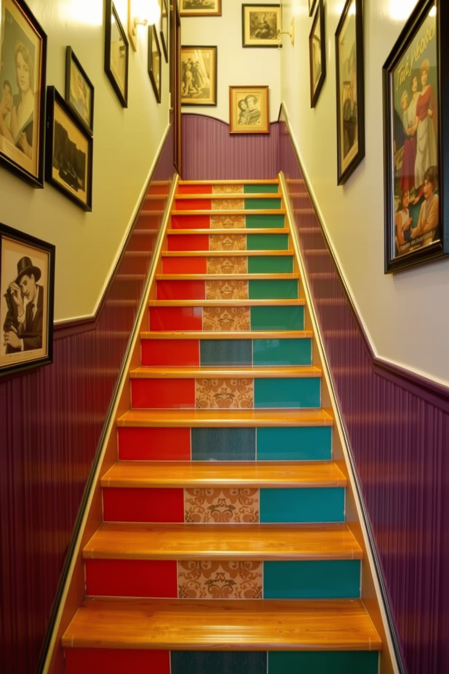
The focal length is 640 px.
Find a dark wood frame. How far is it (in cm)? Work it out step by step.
Pixel: (49, 147)
Edge pixels: (50, 86), (83, 209)
Span in the image = √((83 - 50)² + (209 - 86)²) = 127 px
Physical span ≈ 39.6 cm
Distance from the camera = focal length · physical span / span in the image = 640 · 39.6 / 127 = 199.6 cm
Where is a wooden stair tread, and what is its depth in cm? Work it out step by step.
Pixel: (223, 625)
Edge pixels: (70, 625), (374, 628)
Span in the image = √((374 - 70)² + (628 - 625)²) = 304 px
Physical span ≈ 99.3 cm
Distance from the camera = focal length · physical span / span in the image = 640 · 99.3 / 304 = 209.1 cm
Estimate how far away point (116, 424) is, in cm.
263.8
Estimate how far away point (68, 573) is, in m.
2.12
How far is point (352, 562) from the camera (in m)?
2.19
